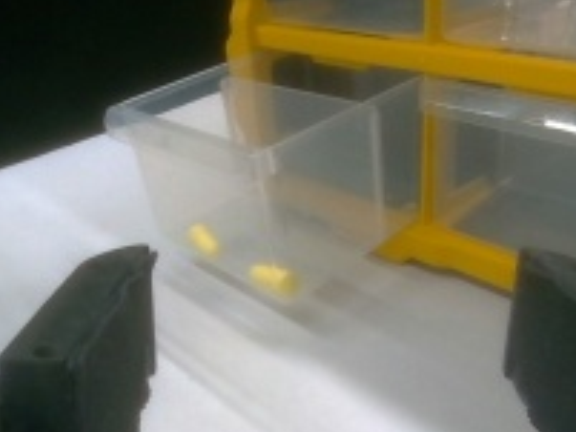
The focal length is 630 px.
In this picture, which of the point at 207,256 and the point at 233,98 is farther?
the point at 233,98

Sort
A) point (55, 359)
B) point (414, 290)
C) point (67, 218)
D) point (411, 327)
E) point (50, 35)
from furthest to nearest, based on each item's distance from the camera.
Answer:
point (50, 35)
point (67, 218)
point (414, 290)
point (411, 327)
point (55, 359)

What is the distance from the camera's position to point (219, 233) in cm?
30.8

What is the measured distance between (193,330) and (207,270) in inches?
2.19

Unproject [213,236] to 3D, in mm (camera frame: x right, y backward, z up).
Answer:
(-38, -313, -10)

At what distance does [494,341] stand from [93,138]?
1.397 ft

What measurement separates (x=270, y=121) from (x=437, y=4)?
106mm

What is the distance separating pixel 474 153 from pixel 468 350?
94mm

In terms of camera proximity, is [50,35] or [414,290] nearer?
[414,290]

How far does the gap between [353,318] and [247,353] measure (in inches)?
2.21

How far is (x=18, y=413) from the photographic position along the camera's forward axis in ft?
0.214

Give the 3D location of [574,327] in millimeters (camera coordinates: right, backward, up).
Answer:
(37, -81, -15)

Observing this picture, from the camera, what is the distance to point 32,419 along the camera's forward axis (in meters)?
0.065

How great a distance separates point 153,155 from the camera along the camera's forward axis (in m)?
0.320

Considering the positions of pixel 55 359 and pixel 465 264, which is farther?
pixel 465 264

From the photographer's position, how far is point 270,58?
0.381m

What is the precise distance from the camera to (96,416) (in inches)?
2.76

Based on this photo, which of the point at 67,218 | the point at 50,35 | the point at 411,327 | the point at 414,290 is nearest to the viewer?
the point at 411,327

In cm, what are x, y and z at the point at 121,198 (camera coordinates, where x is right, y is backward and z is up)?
(-12.4, -46.2, 1.2)

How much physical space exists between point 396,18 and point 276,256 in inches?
5.19

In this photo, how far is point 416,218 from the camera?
33.4cm

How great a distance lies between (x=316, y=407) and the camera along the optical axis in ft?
0.851

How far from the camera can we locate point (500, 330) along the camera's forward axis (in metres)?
0.291
